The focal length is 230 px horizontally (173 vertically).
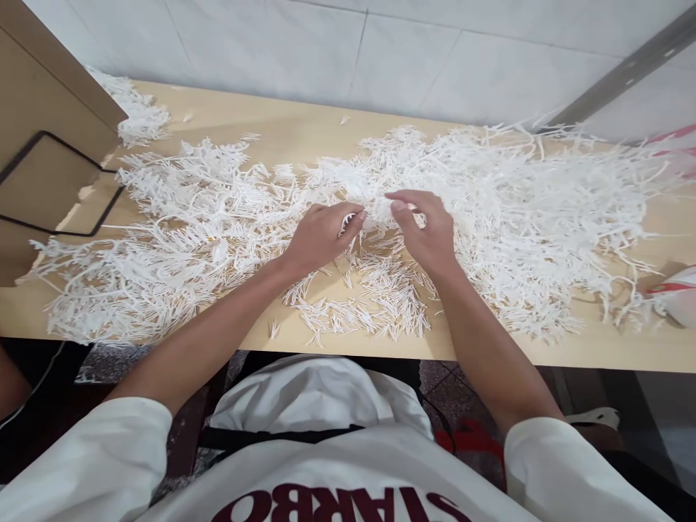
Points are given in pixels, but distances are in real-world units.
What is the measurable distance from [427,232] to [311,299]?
7.40 inches

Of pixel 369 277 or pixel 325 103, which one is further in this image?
pixel 325 103

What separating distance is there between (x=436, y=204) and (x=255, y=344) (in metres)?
0.324

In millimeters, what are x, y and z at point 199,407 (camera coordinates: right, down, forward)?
(-293, 381, 428)

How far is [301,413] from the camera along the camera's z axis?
0.312 m

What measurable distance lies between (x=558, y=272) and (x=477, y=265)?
136 millimetres

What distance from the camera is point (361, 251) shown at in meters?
0.354

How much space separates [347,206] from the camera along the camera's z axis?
262 millimetres

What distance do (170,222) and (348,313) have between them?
315 mm

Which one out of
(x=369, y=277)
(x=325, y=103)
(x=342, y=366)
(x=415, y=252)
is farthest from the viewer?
(x=325, y=103)

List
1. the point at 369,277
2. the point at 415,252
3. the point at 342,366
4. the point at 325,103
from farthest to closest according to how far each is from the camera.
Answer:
the point at 325,103 > the point at 342,366 > the point at 369,277 > the point at 415,252

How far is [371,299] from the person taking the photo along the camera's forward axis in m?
0.332

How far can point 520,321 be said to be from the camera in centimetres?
36.2

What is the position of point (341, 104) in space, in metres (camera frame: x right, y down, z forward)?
(-0.014, -0.419, 0.466)

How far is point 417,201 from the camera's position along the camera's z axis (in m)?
0.280

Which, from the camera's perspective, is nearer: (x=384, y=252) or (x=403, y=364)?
(x=384, y=252)

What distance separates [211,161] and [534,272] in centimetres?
53.8

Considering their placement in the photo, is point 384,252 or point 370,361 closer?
point 384,252

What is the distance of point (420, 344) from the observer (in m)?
0.325

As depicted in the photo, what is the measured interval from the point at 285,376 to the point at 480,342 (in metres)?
0.295

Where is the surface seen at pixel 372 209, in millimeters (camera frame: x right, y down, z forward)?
(36, -104, 354)

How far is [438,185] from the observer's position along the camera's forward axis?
0.410 metres

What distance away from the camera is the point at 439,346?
32.9 cm
